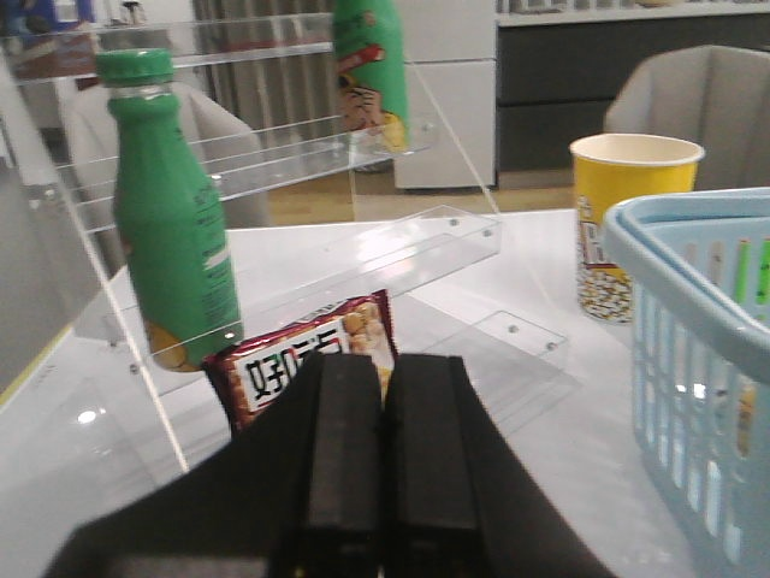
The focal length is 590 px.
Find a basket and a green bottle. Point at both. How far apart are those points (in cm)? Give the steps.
Basket: pixel (693, 249), depth ≈ 42.3 cm
Green bottle: pixel (170, 216), depth ≈ 35.7 cm
Difference in the image plane ≈ 34.9 cm
Depth difference = 42.3 - 35.7 = 6.6 cm
Straight-line distance = √(difference in the image plane² + depth difference²) = √(34.9² + 6.6²) = 35.5 cm
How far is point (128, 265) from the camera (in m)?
0.38
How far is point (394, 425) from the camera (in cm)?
9.1
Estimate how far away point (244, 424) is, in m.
0.37
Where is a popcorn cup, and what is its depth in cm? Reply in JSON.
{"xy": [616, 167], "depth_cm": 54.7}
